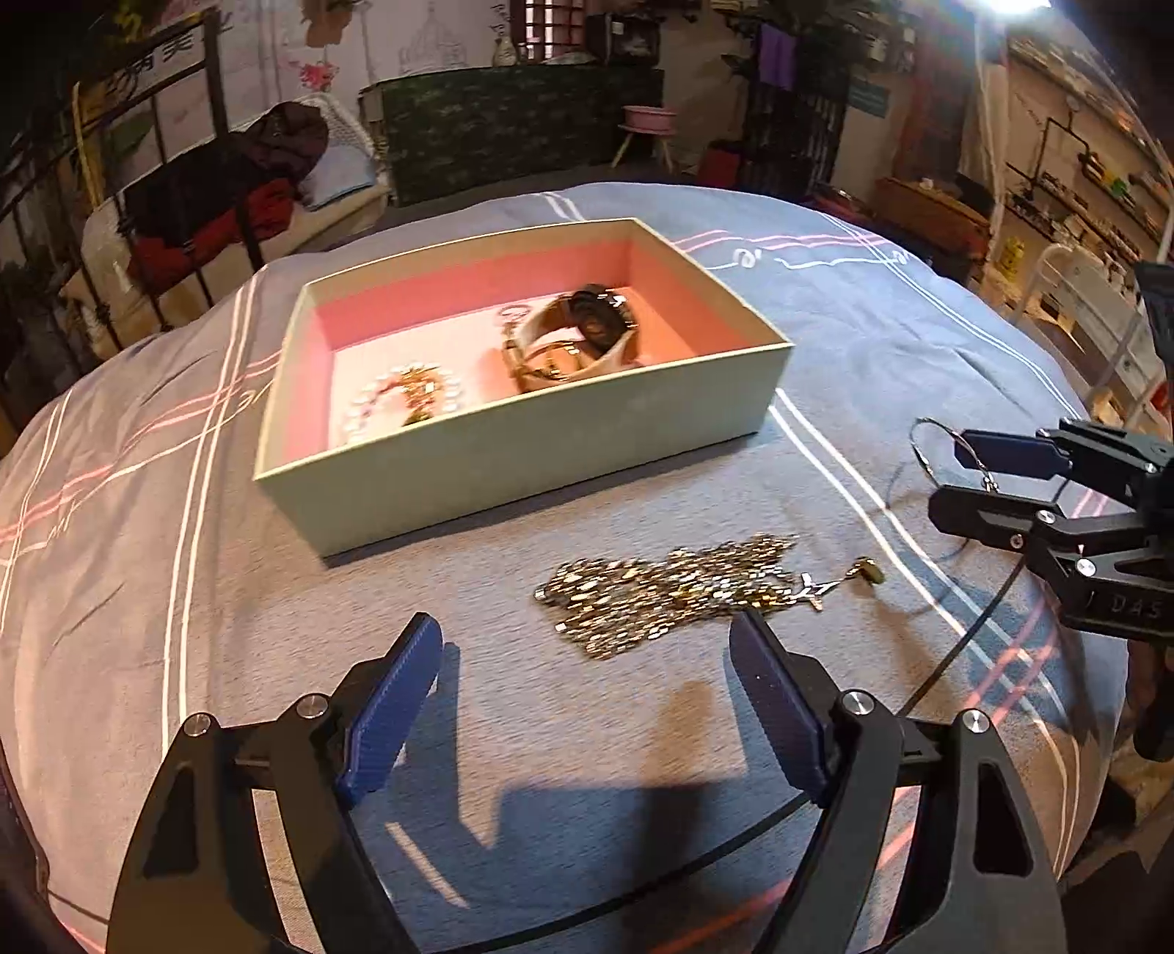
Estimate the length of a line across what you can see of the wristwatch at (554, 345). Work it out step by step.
Actual span ≈ 6.2 cm
Edges: (506, 363), (632, 317)
Span in the image = √((632 − 506)² + (363 − 317)²) = 134 px
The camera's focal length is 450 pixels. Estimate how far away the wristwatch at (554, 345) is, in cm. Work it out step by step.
Depth = focal length × actual span ÷ span in the image = 450 × 6.2 ÷ 134 = 20.8 cm
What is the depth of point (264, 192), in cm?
87.8
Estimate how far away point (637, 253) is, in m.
0.246
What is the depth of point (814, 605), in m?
0.142
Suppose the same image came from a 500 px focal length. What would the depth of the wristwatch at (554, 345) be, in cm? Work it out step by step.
Depth = focal length × actual span ÷ span in the image = 500 × 6.2 ÷ 134 = 23.1 cm
